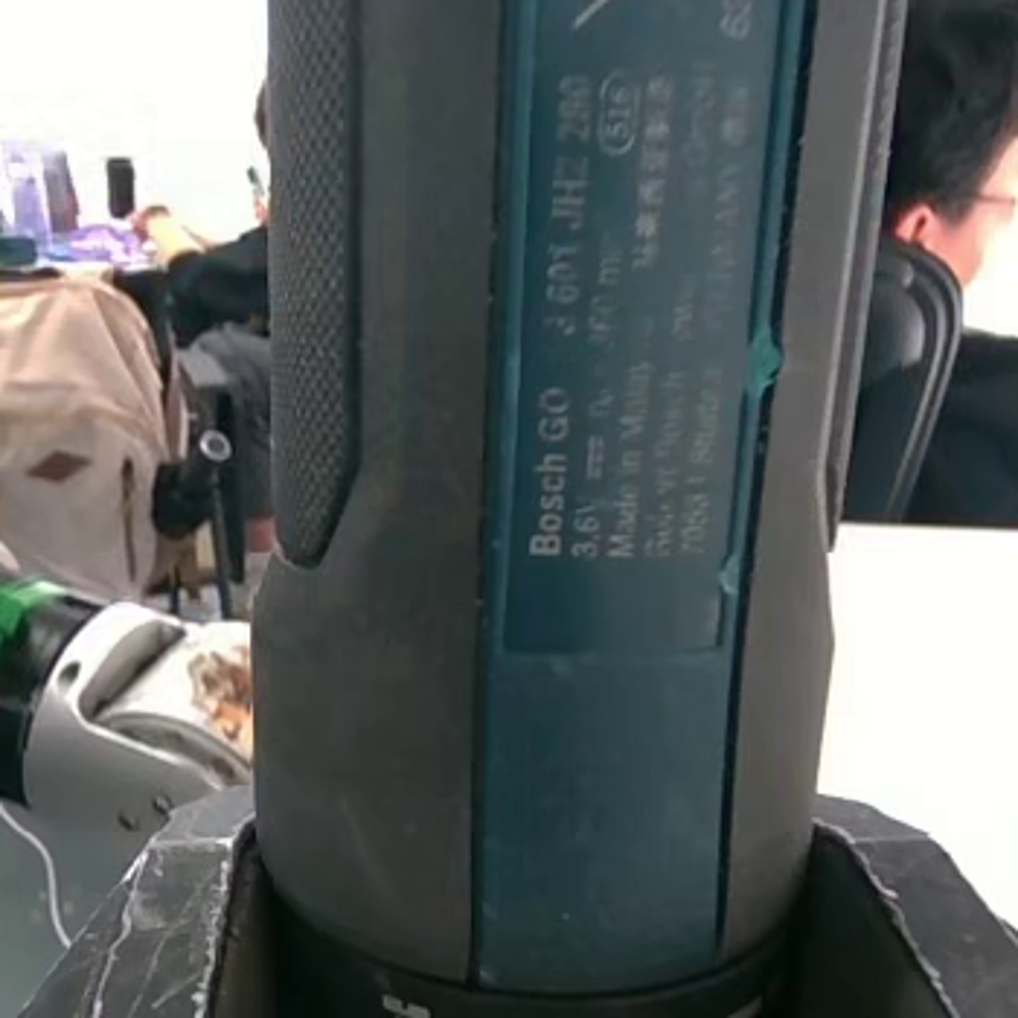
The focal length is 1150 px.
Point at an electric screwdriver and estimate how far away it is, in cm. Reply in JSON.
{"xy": [574, 228], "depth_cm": 5.7}
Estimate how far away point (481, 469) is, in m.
0.060
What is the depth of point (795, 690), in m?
0.068
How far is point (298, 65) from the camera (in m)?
0.062
